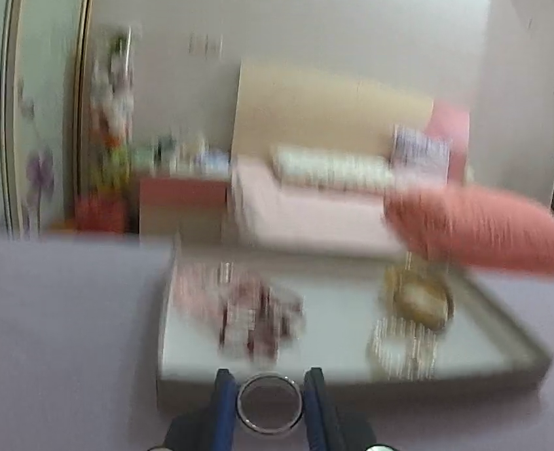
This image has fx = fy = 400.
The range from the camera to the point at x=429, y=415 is 0.25 m.
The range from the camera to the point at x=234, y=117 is 2.16 m.
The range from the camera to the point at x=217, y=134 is 2.24 m.
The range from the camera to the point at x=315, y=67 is 2.19 m.
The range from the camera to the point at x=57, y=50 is 1.59 m.
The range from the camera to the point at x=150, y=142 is 2.19 m.
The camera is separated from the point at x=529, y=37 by 2.28 m.
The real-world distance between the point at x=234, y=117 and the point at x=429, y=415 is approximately 2.07 m.
